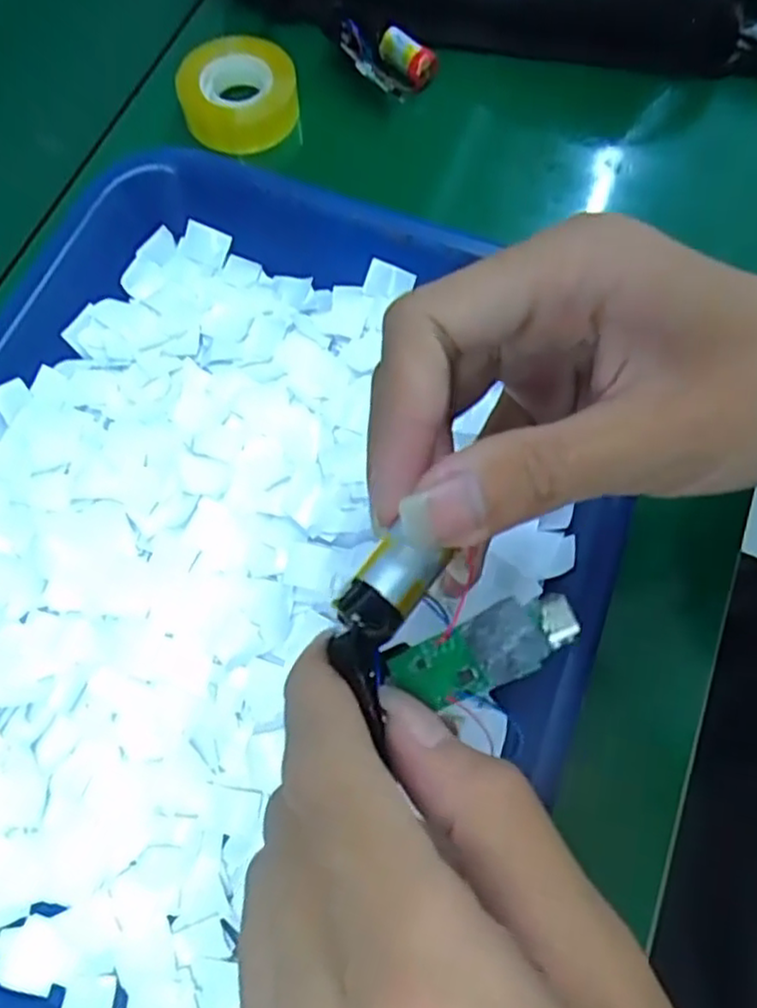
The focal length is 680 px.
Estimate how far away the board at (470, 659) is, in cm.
15.1
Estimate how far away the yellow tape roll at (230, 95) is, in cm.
34.0
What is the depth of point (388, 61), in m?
0.34
